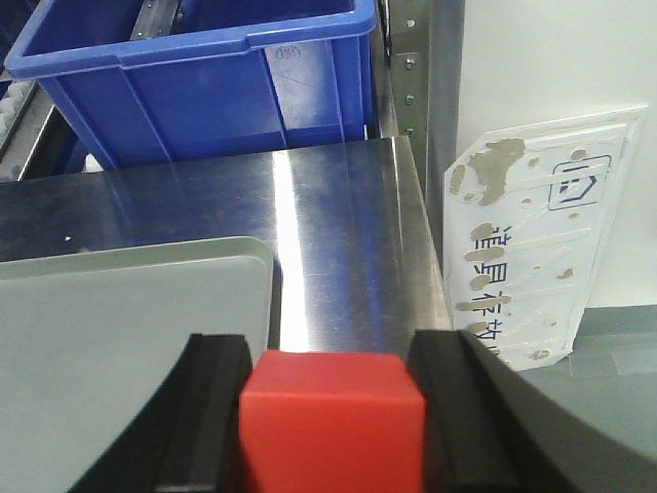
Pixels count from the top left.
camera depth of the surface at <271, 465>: 0.091 metres
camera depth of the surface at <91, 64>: 0.472 metres
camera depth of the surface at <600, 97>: 0.765 metres
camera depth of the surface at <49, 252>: 0.492 metres
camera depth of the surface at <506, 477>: 0.075 metres
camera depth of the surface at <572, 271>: 1.006 metres
